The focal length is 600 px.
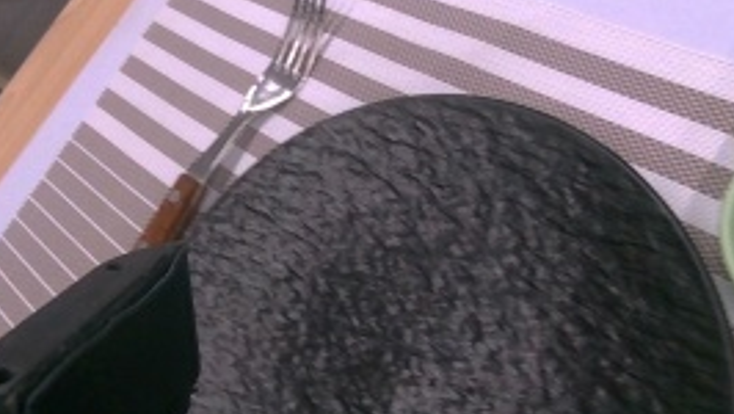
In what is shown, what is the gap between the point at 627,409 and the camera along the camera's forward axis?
0.164 m

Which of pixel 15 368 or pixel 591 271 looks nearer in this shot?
pixel 15 368

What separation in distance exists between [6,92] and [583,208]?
1.313 feet

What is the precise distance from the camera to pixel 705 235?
184mm

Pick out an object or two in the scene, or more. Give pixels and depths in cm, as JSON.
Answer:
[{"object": "fork", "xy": [255, 106], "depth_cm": 29.1}]

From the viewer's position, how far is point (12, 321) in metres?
0.312

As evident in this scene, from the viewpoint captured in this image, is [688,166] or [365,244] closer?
[688,166]

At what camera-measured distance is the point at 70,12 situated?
42.4 centimetres

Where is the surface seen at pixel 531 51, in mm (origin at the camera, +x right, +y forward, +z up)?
(66, 237, 62)

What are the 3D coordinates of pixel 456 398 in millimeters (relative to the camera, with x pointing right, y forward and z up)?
(30, 193, -63)

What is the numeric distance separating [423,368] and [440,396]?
11mm

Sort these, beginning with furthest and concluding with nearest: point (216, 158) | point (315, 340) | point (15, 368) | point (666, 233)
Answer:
point (216, 158)
point (315, 340)
point (666, 233)
point (15, 368)

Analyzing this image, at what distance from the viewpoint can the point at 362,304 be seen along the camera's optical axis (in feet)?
0.717

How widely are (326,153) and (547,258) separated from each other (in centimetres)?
9.5

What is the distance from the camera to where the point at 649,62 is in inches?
8.41

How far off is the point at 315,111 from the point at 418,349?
12.2 centimetres

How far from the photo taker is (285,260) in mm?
234

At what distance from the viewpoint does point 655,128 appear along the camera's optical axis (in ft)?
0.669
